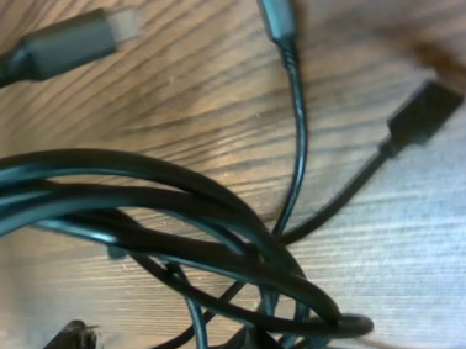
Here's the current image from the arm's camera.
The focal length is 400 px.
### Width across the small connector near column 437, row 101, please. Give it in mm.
about 16 mm

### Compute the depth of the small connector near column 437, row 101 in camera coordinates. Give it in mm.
about 154 mm

